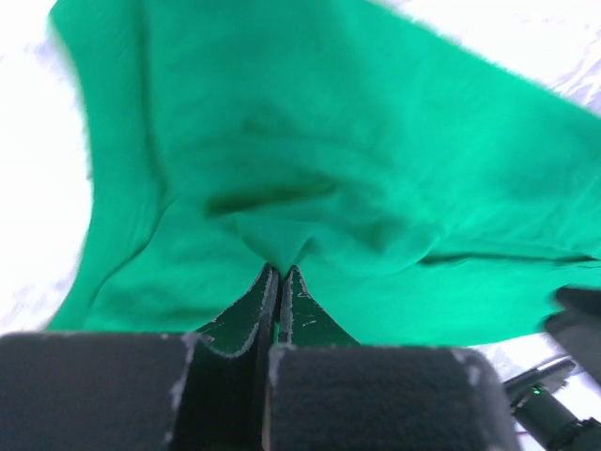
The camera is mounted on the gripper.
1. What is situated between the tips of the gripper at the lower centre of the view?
A pinched fold of green fabric is between the gripper tips.
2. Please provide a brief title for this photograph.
Gripper Pinching Green Fabric
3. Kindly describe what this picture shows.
A dark gripper pinches a fold of green fabric lying on a pale, patterned surface, with a dark mechanical object partly visible at the lower right.
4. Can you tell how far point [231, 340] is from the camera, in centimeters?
7.4 cm
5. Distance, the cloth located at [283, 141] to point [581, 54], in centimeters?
22.9 cm
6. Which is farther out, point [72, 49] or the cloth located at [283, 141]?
the cloth located at [283, 141]
